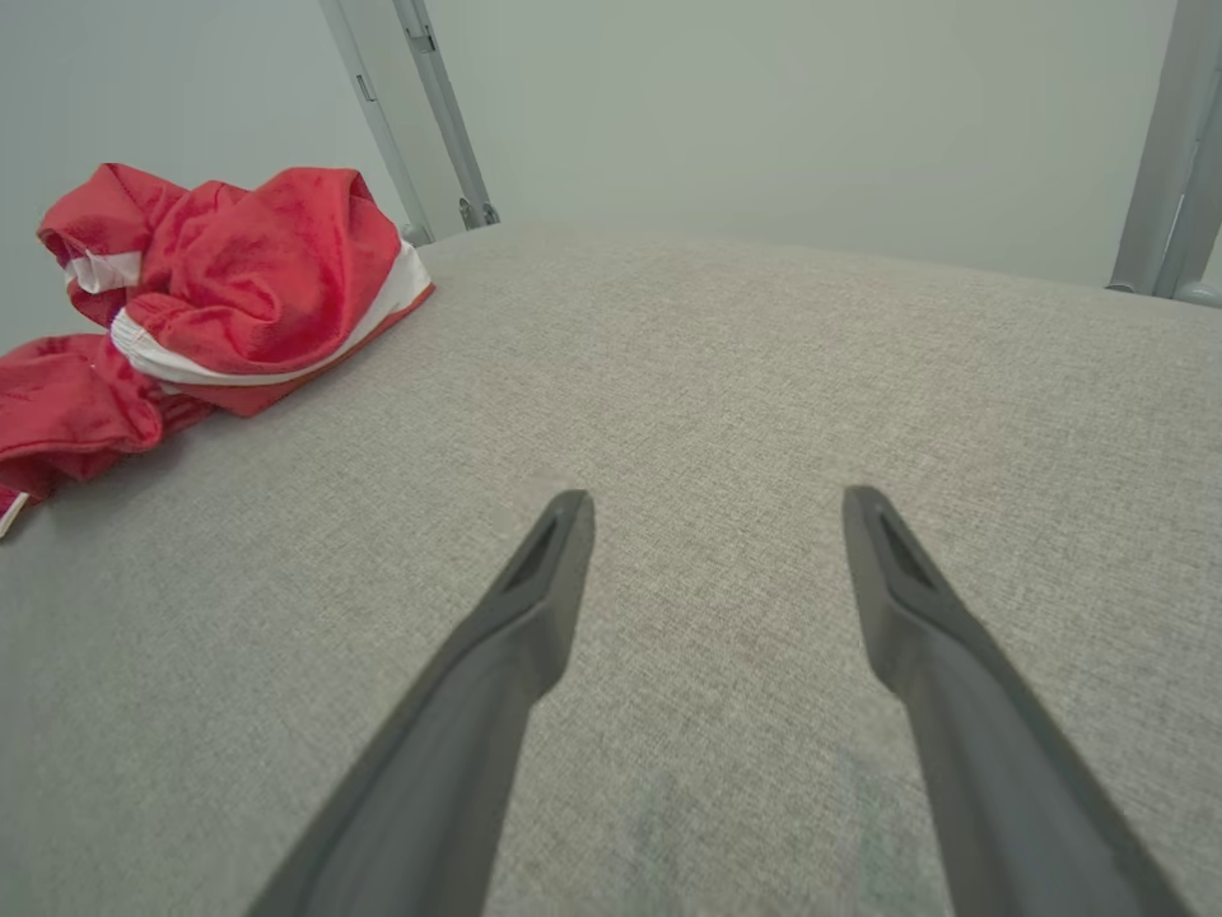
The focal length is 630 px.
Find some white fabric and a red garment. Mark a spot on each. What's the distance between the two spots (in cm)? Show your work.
White fabric: at (144, 352), depth ≈ 29.5 cm
Red garment: at (241, 284), depth ≈ 31.6 cm
Gap in the image plane ≈ 5.1 cm
Depth gap = 31.6 - 29.5 = 2.1 cm
Total distance = √(gap in the image plane² + depth gap²) = √(5.1² + 2.1²) = 5.5 cm
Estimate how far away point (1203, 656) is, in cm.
15.1
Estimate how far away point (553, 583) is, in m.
0.088
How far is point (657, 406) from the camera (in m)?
0.272
